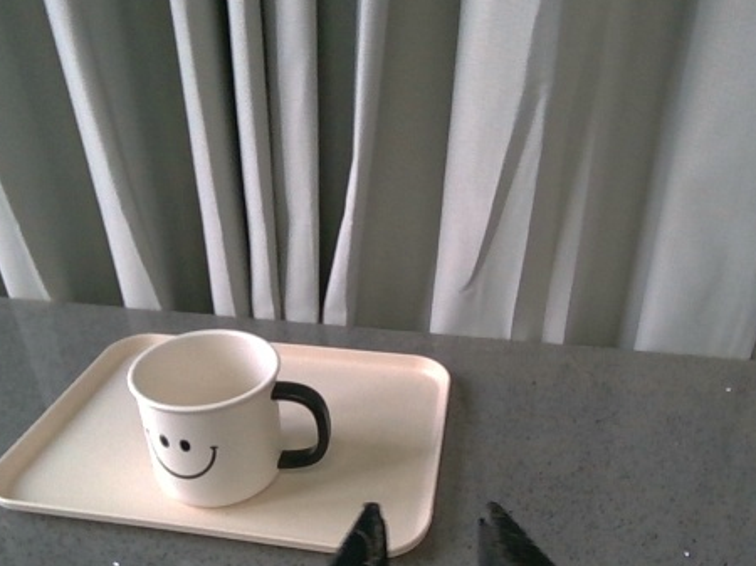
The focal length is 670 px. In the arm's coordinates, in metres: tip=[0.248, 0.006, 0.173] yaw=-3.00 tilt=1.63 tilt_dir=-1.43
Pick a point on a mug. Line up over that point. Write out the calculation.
Mug: at (204, 388)
Going straight down, the gripper lands: below the picture
Error right in the picture ≈ -0.138 m
Error up in the picture ≈ 0.353 m
Picture right, in the arm's axes = (cos(yaw), sin(yaw)) = (cos(-3.00), sin(-3.00)) = (-0.990, -0.141)
Picture up, in the arm's axes = (-sin(yaw), cos(yaw)) = (0.141, -0.990)
Move = error right × picture right + error up × picture up = -0.138 × (-0.990, -0.141) + 0.353 × (0.141, -0.990) = (0.186, -0.330) m
Goal = tip + move = (0.248, 0.006) + (0.186, -0.330) = (0.434, -0.324) m
Length of the move = √(0.186² + (-0.330)²) = 0.379 m
Lined up before the move (within 0.02 m)? 0.379 ≥ 0.02, so no
